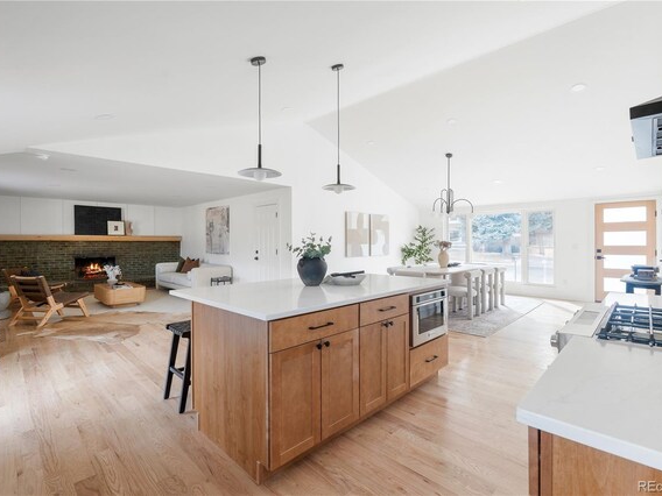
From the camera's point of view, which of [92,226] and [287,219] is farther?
[92,226]

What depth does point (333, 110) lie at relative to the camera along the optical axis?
4.91 meters

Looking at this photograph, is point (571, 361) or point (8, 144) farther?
point (8, 144)

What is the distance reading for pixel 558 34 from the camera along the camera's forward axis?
3.09 metres

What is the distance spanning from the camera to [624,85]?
3640 millimetres

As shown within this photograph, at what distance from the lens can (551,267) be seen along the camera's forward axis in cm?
690

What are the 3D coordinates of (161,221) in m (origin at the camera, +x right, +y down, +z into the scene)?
(-4.42, -0.69, 9.06)

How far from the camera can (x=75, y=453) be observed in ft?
6.50

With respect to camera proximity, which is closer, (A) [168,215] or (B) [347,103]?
(B) [347,103]

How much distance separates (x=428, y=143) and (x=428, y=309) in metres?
3.77

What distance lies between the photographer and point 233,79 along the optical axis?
273 cm

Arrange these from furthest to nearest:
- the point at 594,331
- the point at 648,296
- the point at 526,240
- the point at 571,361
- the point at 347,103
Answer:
the point at 526,240, the point at 347,103, the point at 648,296, the point at 594,331, the point at 571,361

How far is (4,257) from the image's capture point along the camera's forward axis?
709 cm

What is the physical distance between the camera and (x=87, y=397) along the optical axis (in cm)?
268

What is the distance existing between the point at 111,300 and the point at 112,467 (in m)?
4.99

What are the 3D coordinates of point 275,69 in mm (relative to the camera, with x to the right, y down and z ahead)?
(-432, -1398, 2689)

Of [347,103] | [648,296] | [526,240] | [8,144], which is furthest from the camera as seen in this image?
[526,240]

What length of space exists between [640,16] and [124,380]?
17.6 feet

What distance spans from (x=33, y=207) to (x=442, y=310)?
850cm

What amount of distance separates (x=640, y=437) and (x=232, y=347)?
1678 mm

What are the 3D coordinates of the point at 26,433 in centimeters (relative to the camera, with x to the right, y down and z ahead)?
(-190, 116, 219)

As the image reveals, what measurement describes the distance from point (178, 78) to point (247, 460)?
8.05 feet

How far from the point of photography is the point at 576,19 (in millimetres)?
2905
